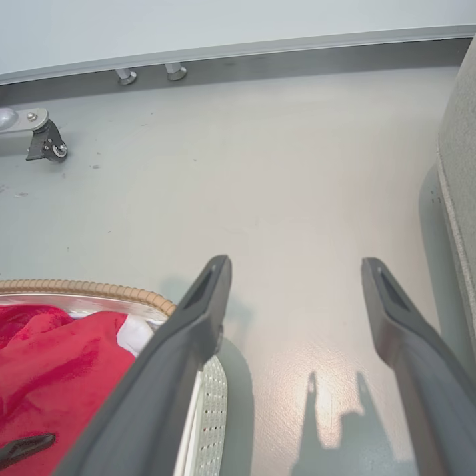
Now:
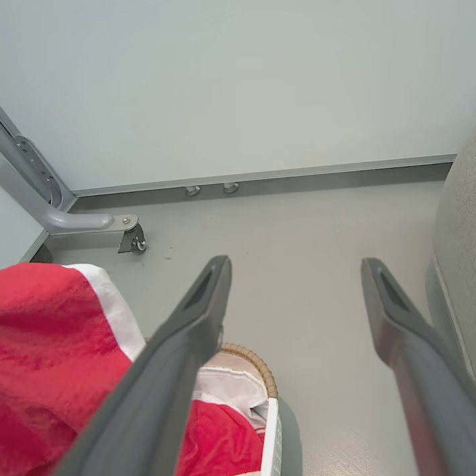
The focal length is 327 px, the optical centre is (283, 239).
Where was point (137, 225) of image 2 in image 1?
[48, 123]
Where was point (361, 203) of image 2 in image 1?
[348, 94]
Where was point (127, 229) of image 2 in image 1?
[35, 127]
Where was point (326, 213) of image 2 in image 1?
[302, 108]
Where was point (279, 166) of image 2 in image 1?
[238, 37]
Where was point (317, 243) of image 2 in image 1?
[289, 148]
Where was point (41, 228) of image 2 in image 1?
out of view
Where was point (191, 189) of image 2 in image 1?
[124, 75]
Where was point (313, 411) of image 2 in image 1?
[273, 362]
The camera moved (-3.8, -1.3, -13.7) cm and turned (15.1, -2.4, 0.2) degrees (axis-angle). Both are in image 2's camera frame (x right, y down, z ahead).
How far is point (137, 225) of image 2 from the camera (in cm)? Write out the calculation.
In image 1: (48, 123)
Lens distortion: too large to triangulate
Depth ≈ 69.3 cm
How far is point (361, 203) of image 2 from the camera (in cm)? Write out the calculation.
In image 1: (348, 94)
Lens distortion: small
With the camera's turn undone = (348, 94) rotated by (-15.1, 2.4, -0.2) degrees = (357, 187)
Disparity in y = 187 − 203 = -16 px
Pixels from centre = 187 − 239 = -52 px
Depth = (focal length × move down − pixels from centre × move ahead) / disparity = (327 × (-1.3) − (-52) × (-13.7)) / (-16) = (-425.1 − 712.4) / (-16) = -1137.5 / (-16) = 71.1 cm
